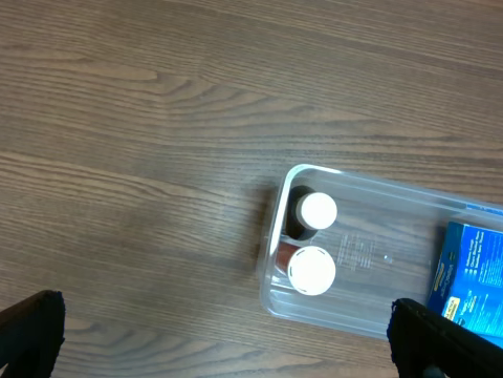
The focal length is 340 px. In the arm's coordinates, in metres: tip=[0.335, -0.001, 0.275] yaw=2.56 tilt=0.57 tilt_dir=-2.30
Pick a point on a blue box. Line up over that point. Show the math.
Blue box: pixel (486, 260)
Spot straight below the gripper: (200, 247)
Offset right in the picture: about 0.298 m
Offset up in the picture: about -0.010 m
Picture right, in the arm's axes = (cos(yaw), sin(yaw)) = (cos(2.56), sin(2.56)) = (-0.836, 0.549)
Picture up, in the arm's axes = (-sin(yaw), cos(yaw)) = (-0.549, -0.836)
Move = offset right * picture right + offset up * picture up = 0.298 * (-0.836, 0.549) + (-0.010) * (-0.549, -0.836) = (-0.244, 0.172) m
Goal = tip + move = (0.335, -0.001) + (-0.244, 0.172) = (0.091, 0.171) m
Distance to move = sqrt((-0.244)^2 + 0.172^2) = 0.299 m
Lined up already (within 0.02 m)? 0.299 >= 0.02, so no
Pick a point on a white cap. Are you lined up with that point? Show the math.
White cap: pixel (311, 267)
Spot straight below the gripper: (200, 247)
Offset right in the picture: about 0.075 m
Offset up in the picture: about -0.005 m
Picture right, in the arm's axes = (cos(yaw), sin(yaw)) = (cos(2.56), sin(2.56)) = (-0.836, 0.549)
Picture up, in the arm's axes = (-sin(yaw), cos(yaw)) = (-0.549, -0.836)
Move = offset right * picture right + offset up * picture up = 0.075 * (-0.836, 0.549) + (-0.005) * (-0.549, -0.836) = (-0.060, 0.045) m
Goal = tip + move = (0.335, -0.001) + (-0.060, 0.045) = (0.275, 0.044) m
Distance to move = sqrt((-0.060)^2 + 0.045^2) = 0.075 m
Lined up (within 0.02 m)? 0.075 >= 0.02, so no
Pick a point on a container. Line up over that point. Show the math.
Container: pixel (381, 240)
Spot straight below the gripper: (200, 247)
Offset right in the picture: about 0.209 m
Offset up in the picture: about 0.008 m
Picture right, in the arm's axes = (cos(yaw), sin(yaw)) = (cos(2.56), sin(2.56)) = (-0.836, 0.549)
Picture up, in the arm's axes = (-sin(yaw), cos(yaw)) = (-0.549, -0.836)
Move = offset right * picture right + offset up * picture up = 0.209 * (-0.836, 0.549) + 0.008 * (-0.549, -0.836) = (-0.179, 0.108) m
Goal = tip + move = (0.335, -0.001) + (-0.179, 0.108) = (0.156, 0.107) m
Distance to move = sqrt((-0.179)^2 + 0.108^2) = 0.209 m
Lined up already (within 0.02 m)? 0.209 >= 0.02, so no
